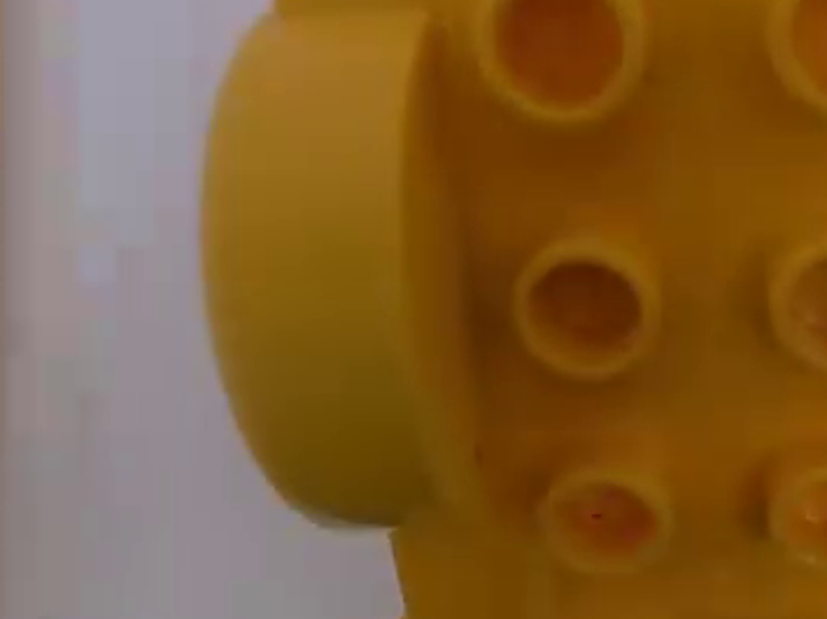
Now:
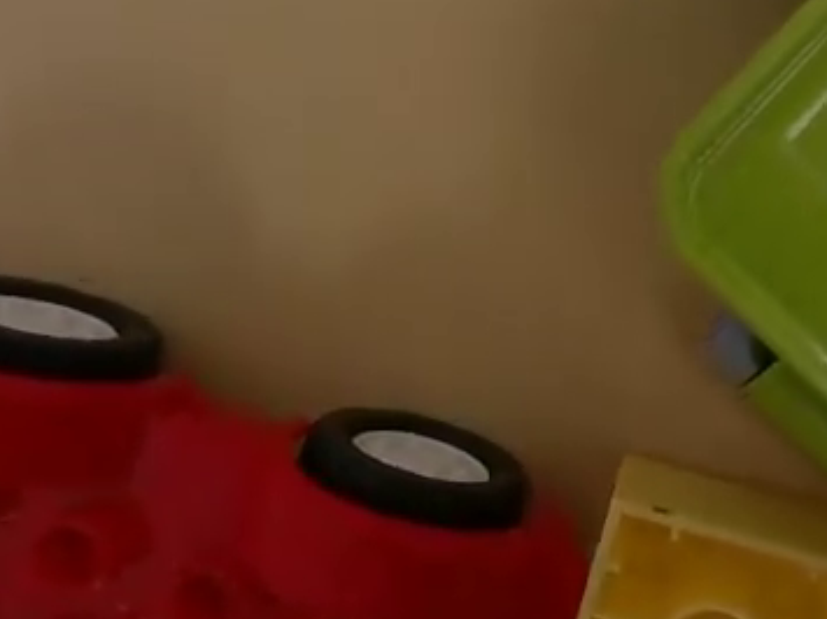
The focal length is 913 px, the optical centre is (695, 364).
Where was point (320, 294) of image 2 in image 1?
out of view
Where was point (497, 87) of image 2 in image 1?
out of view
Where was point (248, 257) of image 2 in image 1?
out of view
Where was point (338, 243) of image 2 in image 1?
out of view
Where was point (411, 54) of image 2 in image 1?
out of view
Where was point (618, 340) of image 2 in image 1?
out of view
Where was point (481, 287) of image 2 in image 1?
out of view
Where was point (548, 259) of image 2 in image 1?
out of view
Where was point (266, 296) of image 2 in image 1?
out of view
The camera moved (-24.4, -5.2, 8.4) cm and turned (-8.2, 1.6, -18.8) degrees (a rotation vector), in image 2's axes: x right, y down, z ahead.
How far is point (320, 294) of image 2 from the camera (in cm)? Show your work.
Same point in image 1: out of view, so can't triangulate
Depth ≈ 12.2 cm
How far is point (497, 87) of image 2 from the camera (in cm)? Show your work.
Same point in image 1: out of view, so can't triangulate
Depth ≈ 11.8 cm
